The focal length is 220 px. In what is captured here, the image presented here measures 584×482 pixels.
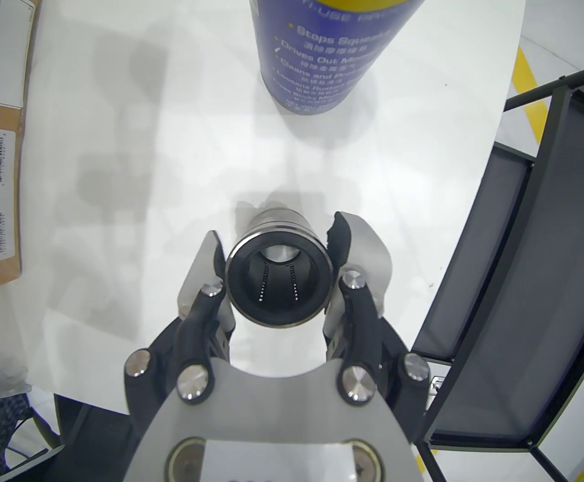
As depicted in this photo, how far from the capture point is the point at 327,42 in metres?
0.06

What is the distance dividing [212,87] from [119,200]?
0.11 meters

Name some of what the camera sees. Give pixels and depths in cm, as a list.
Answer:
- blue spray can (326, 45): 6.5 cm
- linear bearing (279, 274): 14.3 cm

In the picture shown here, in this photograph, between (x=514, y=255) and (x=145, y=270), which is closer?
(x=145, y=270)

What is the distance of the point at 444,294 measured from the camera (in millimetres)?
726

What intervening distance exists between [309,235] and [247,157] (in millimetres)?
85

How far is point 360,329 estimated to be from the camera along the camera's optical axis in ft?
0.23

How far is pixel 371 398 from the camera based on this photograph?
53 mm

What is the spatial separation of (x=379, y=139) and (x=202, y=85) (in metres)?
0.12

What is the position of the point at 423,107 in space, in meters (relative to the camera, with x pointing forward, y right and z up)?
(0.141, 0.097, 0.087)

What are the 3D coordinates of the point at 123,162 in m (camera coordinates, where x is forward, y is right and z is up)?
(0.153, -0.115, 0.051)

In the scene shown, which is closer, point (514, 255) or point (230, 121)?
point (230, 121)

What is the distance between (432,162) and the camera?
150 mm

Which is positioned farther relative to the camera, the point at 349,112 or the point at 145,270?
the point at 145,270

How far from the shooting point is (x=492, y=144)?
147mm

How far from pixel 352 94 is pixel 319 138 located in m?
0.04

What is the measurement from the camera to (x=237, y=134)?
14.8cm

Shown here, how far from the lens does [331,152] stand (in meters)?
0.15
